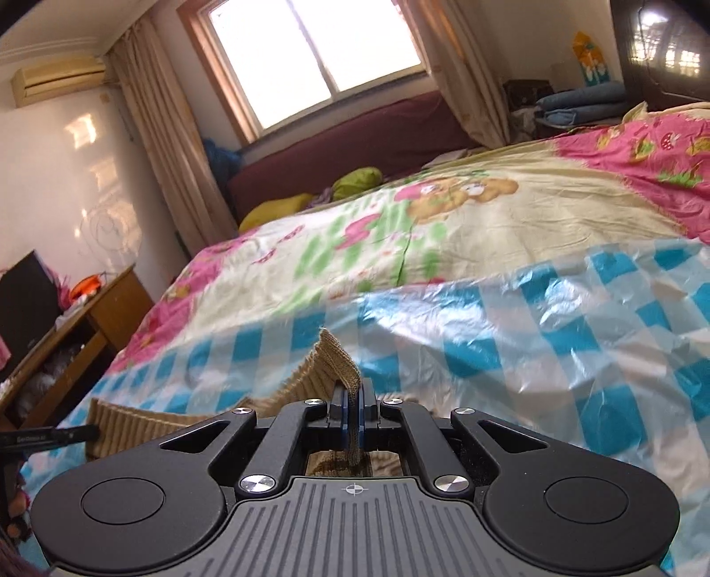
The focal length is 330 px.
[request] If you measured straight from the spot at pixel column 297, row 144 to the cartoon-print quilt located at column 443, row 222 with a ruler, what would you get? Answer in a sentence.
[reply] distance from the spot at pixel column 297, row 144 to the cartoon-print quilt located at column 443, row 222 is roughly 67.4 in
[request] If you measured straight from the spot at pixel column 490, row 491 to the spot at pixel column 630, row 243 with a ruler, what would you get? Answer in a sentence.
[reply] distance from the spot at pixel column 490, row 491 to the spot at pixel column 630, row 243 is roughly 18.9 in
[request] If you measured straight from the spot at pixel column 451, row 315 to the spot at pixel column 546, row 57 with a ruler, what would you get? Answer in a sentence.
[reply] distance from the spot at pixel column 451, row 315 to the spot at pixel column 546, row 57 is roughly 77.7 in
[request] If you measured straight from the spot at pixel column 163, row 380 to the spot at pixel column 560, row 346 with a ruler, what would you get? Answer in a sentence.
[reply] distance from the spot at pixel column 163, row 380 to the spot at pixel column 560, row 346 is roughly 25.3 in
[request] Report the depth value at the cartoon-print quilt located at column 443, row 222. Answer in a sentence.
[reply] From the lens, the cartoon-print quilt located at column 443, row 222 is about 24.9 in away.
